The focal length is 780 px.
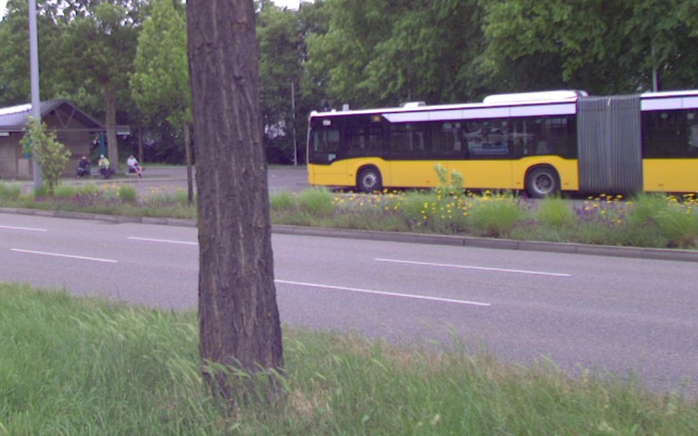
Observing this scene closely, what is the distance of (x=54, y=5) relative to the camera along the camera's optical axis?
42.2 m

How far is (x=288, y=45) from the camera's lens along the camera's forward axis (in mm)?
59054

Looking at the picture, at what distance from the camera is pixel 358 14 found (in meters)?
32.2

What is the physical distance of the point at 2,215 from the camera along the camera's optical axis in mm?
23945

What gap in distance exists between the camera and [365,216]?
663 inches

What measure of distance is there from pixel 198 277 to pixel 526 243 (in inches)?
261

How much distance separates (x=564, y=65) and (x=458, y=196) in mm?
14365

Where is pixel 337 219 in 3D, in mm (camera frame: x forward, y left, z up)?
(17217, 290, -18)

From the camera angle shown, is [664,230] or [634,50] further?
[634,50]

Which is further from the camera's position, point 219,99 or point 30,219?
point 30,219

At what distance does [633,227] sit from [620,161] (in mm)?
9199

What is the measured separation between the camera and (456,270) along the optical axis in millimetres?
11542

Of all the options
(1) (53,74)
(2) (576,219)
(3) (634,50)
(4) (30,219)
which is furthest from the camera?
(1) (53,74)

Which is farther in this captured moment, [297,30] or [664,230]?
[297,30]

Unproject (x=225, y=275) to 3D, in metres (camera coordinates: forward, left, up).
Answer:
(10.61, 1.69, -0.76)

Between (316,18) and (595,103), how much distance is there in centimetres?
3596

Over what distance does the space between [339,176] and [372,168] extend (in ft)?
4.49

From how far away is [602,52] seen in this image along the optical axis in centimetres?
2656

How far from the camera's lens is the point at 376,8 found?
3139 centimetres

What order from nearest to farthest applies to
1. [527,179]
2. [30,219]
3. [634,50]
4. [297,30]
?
1. [30,219]
2. [527,179]
3. [634,50]
4. [297,30]

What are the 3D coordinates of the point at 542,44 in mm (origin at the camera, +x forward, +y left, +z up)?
(26356, -6072, 5459)

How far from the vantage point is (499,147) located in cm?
2487

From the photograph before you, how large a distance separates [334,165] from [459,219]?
12513 mm
